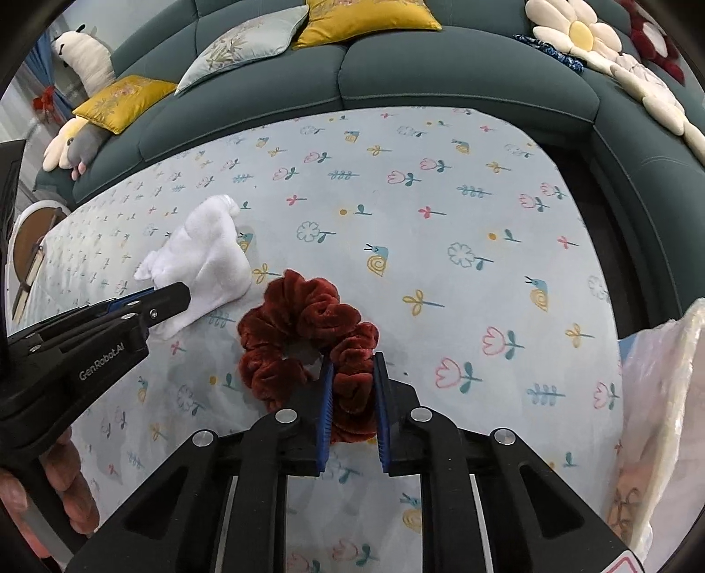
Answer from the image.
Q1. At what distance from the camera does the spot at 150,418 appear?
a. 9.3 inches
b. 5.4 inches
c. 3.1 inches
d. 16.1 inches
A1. b

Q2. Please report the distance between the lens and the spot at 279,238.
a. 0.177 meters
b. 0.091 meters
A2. a

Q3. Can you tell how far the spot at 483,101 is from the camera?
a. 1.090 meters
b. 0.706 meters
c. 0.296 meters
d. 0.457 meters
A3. d

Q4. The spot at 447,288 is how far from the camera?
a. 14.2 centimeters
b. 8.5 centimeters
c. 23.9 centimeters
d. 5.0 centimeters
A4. a

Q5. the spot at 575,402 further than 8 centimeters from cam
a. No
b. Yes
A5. b

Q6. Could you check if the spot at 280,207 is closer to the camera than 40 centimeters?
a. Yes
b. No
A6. a

